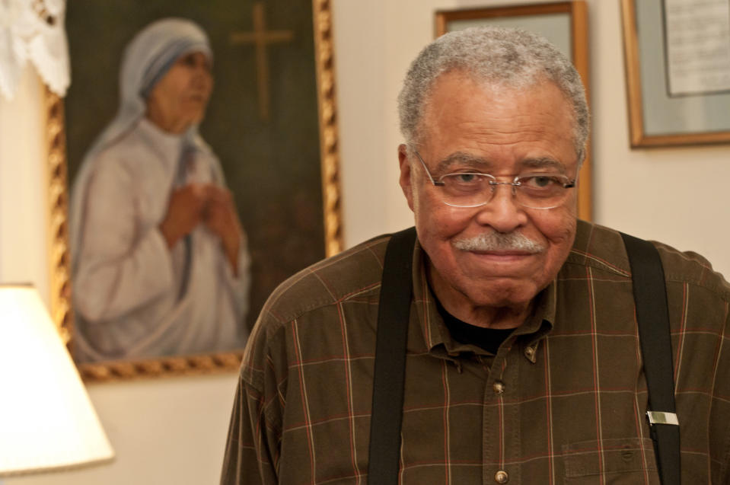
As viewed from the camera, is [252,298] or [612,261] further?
[252,298]

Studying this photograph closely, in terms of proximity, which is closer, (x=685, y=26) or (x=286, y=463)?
(x=286, y=463)

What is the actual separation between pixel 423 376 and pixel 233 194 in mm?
1897

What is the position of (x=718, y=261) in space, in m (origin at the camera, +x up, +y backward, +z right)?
(-0.04, -4.05, 0.83)

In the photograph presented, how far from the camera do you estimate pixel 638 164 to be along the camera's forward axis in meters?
4.17

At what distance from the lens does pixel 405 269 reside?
9.36 feet

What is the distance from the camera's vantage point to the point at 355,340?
2748 millimetres

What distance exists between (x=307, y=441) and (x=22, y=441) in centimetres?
108

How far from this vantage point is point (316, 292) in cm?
286

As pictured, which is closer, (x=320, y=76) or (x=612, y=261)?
(x=612, y=261)

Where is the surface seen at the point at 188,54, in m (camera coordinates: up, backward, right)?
(0.48, -4.43, -0.45)

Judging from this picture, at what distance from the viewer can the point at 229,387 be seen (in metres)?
4.55

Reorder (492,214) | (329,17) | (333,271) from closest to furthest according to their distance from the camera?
(492,214) < (333,271) < (329,17)

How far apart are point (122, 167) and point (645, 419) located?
6.97ft

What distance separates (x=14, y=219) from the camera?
4.36 m

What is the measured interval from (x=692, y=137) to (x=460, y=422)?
162 cm

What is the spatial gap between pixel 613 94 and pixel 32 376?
1.56m

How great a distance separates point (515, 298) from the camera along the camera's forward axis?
2513 mm

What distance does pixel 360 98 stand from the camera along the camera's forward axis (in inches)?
179

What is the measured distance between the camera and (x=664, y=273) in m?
2.76

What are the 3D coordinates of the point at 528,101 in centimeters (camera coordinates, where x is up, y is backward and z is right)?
(20, -244, 23)

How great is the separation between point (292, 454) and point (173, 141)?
187 centimetres

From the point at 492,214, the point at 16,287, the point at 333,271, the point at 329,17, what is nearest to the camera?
the point at 492,214
